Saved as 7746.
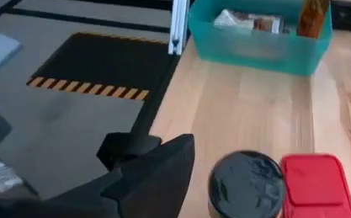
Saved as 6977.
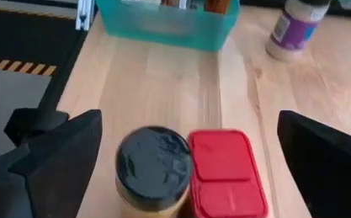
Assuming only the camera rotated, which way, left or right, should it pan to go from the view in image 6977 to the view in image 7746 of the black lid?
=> left
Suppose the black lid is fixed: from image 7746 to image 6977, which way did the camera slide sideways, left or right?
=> right
